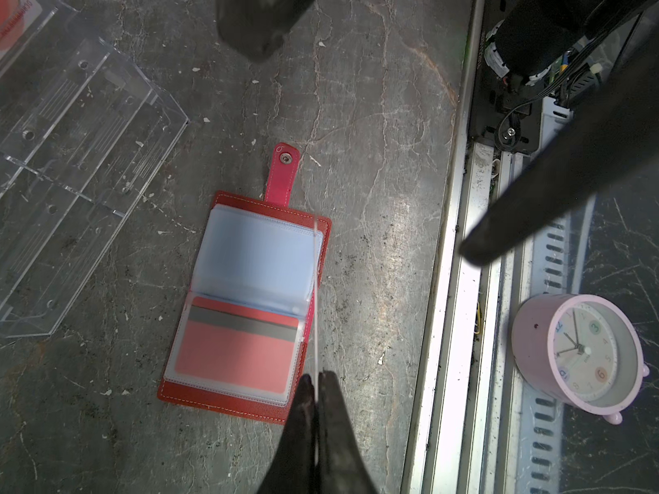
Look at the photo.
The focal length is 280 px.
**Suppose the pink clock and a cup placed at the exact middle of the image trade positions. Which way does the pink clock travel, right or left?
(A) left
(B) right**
(A) left

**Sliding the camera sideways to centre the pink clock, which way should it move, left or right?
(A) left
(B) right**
(B) right

